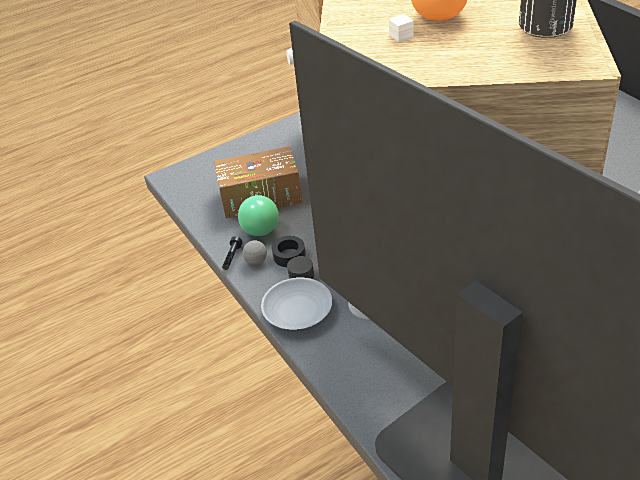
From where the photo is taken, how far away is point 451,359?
0.839 m

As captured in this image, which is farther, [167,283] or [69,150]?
[69,150]

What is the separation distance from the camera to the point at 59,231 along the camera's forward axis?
2.779 meters

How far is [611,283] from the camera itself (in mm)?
592

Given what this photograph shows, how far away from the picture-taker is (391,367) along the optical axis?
101.6cm

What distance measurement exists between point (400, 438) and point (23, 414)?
1581mm

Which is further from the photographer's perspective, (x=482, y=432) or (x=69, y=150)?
(x=69, y=150)

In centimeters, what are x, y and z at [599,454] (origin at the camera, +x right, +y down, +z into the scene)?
(25.0, 19.2, 70.8)

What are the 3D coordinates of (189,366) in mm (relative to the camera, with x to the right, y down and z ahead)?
(-374, 363, 2267)

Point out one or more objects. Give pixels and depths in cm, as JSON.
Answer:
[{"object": "bolt", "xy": [233, 248], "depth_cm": 119.4}, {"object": "ball", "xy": [258, 215], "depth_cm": 118.8}]

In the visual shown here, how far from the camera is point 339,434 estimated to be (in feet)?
6.735

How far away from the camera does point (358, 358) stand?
103.2 centimetres

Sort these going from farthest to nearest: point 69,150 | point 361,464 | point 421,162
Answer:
point 69,150 → point 361,464 → point 421,162

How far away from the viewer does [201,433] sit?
2.092 metres

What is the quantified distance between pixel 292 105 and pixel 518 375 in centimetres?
262.5

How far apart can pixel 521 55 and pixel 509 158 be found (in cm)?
37.6

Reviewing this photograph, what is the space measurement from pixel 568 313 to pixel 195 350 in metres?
1.776

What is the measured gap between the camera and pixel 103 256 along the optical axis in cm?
265.9
